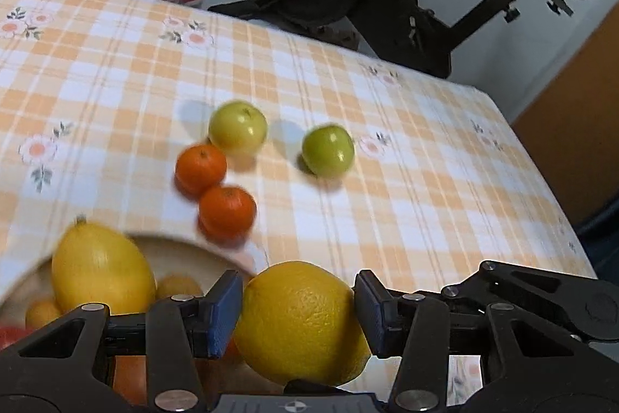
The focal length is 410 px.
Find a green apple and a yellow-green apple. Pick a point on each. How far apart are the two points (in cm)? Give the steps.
Green apple: at (328, 151), depth ≈ 34.2 cm
Yellow-green apple: at (238, 128), depth ≈ 31.3 cm
Gap in the image plane ≈ 7.4 cm
Depth gap = 34.2 − 31.3 = 2.9 cm
Total distance = √(gap in the image plane² + depth gap²) = √(7.4² + 2.9²) = 7.9 cm
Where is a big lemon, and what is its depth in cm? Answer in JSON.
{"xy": [101, 271], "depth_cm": 17.9}
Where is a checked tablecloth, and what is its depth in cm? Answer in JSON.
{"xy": [32, 87], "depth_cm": 29.5}
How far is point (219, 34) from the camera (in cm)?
45.5
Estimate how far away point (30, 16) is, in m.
0.345
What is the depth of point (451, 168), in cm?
47.0
